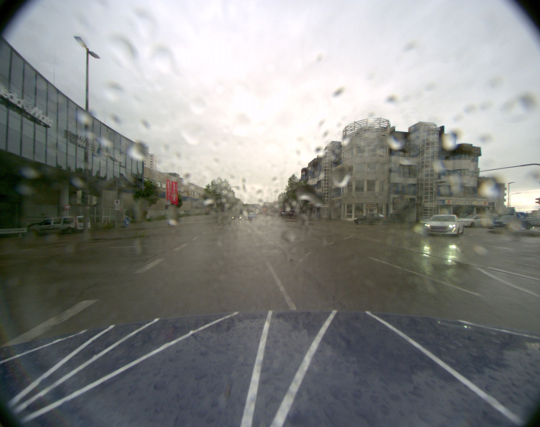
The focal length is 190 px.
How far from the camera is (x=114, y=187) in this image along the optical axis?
2914 centimetres

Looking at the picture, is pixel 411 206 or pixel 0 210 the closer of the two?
pixel 0 210

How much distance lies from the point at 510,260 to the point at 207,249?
1161 cm

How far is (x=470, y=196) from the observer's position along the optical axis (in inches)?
1427

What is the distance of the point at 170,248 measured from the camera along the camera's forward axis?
876 cm

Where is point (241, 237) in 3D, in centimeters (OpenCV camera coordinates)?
(-196, 143, 1243)

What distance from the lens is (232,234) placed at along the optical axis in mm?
14068

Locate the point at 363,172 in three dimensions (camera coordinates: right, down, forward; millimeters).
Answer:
(15697, -7304, 32273)

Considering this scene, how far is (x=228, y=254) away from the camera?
7.58 meters

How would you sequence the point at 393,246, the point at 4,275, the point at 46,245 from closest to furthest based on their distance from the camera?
the point at 4,275 → the point at 393,246 → the point at 46,245

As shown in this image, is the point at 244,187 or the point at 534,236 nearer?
the point at 534,236

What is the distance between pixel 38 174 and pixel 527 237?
4252 centimetres

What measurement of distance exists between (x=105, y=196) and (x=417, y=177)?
55.2 meters

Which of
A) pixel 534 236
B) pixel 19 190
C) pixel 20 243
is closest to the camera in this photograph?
pixel 20 243

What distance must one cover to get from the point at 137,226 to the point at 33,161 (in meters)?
11.4

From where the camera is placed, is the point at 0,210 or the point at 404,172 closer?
the point at 0,210

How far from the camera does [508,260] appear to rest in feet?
22.4

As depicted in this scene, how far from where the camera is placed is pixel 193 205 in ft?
219

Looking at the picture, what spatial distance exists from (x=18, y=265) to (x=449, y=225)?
21.3 metres

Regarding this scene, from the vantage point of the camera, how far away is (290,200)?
5871cm

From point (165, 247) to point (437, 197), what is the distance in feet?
120

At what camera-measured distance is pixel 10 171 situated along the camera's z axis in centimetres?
1853

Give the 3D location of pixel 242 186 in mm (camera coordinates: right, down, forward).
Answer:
(-4899, -4910, 32364)
